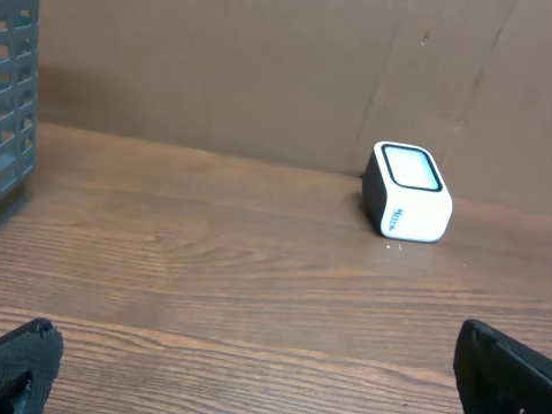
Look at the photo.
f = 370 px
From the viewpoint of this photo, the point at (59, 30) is 21 inches away.
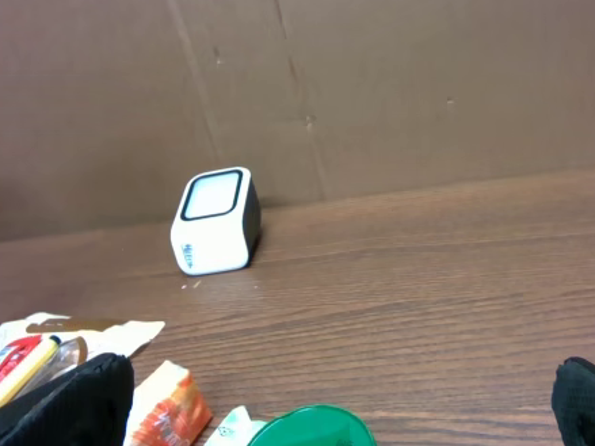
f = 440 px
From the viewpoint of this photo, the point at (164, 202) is 29 inches away.
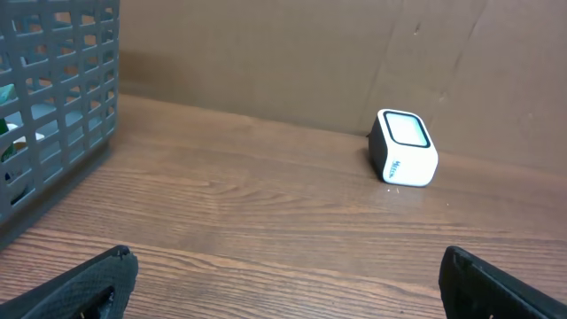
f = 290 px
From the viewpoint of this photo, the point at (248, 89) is 24 inches away.
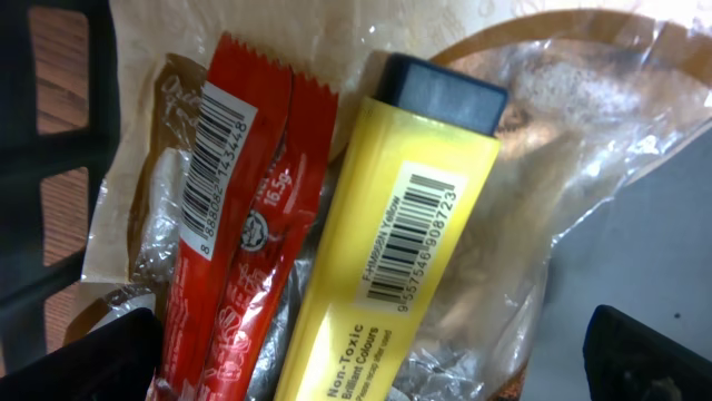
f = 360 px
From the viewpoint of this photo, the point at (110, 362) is 3 inches away.
